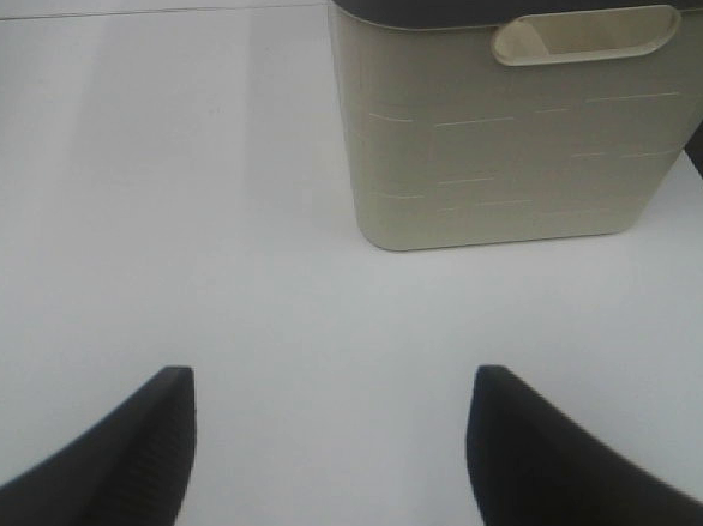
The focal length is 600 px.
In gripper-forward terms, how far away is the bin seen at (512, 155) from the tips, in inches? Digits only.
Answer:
10.0
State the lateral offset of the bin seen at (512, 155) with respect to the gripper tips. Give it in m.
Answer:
right by 0.114
